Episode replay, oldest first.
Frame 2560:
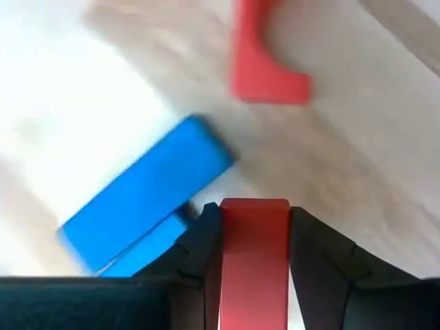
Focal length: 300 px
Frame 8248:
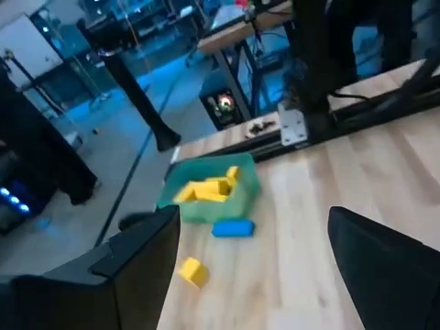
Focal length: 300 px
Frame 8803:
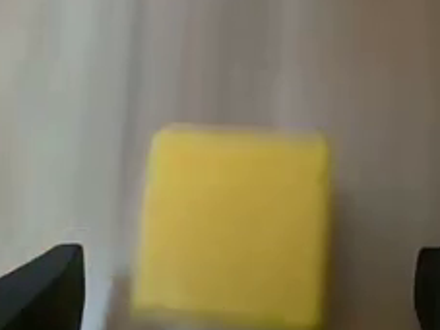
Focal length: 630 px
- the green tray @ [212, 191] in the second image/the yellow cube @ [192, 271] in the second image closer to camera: the yellow cube
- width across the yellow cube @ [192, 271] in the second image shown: 34 millimetres
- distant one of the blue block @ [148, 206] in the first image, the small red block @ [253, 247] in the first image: the blue block
